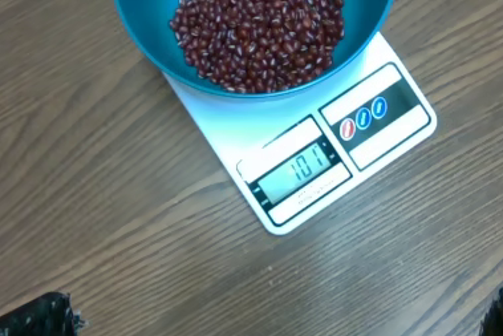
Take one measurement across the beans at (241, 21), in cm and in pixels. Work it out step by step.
True size ≈ 11.5 cm
Opposite edges: (178, 6), (336, 45)
Size in the image = √((336 − 178)² + (45 − 6)²) = 163 px
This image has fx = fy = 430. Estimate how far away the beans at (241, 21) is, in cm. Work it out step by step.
Depth = focal length × true size / size in the image = 430 × 11.5 / 163 = 30.3 cm
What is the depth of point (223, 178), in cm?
33.2
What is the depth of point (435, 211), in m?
0.327
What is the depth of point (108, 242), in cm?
32.7
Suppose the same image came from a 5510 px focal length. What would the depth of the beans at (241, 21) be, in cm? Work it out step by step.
Depth = focal length × true size / size in the image = 5510 × 11.5 / 163 = 388.7 cm
